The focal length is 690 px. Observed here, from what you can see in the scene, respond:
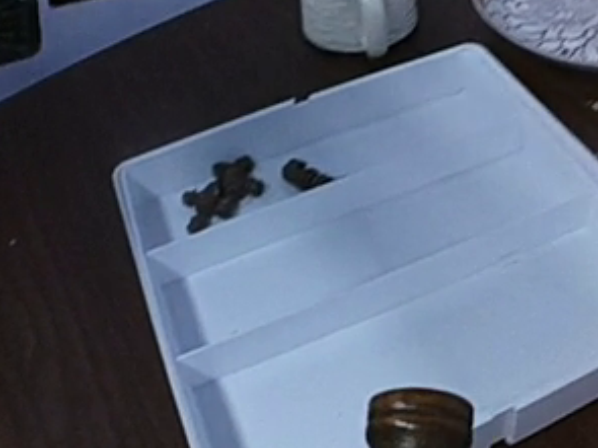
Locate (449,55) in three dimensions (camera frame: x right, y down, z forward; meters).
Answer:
(0.108, -0.124, 0.485)

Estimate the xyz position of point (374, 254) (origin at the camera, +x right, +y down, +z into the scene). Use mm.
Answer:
(46, 19, 419)

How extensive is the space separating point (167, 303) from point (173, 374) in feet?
0.274

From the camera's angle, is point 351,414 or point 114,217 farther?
point 114,217

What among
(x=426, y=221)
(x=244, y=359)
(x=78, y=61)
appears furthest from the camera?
(x=78, y=61)

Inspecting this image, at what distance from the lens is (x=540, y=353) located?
352 millimetres

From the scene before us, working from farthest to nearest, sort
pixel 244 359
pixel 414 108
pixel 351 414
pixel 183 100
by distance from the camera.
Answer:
pixel 183 100, pixel 414 108, pixel 244 359, pixel 351 414

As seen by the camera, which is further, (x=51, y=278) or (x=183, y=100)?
(x=183, y=100)

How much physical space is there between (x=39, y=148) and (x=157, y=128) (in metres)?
0.108

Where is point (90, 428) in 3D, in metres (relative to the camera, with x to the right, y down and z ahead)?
(-0.122, 0.116, 0.373)

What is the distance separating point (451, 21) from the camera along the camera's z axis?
58.9 cm

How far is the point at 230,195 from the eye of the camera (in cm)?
46.1

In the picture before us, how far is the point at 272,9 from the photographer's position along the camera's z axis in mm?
648

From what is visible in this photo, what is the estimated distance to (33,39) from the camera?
139 mm

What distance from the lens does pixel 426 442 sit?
94 millimetres

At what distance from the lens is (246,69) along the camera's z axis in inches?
22.99

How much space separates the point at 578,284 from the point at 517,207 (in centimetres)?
7.0

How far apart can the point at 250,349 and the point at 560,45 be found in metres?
0.359

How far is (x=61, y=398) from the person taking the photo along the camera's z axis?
0.390 m

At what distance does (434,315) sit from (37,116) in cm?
41.1

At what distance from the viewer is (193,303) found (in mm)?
416

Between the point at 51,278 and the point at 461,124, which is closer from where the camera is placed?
the point at 51,278

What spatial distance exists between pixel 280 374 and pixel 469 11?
15.48 inches
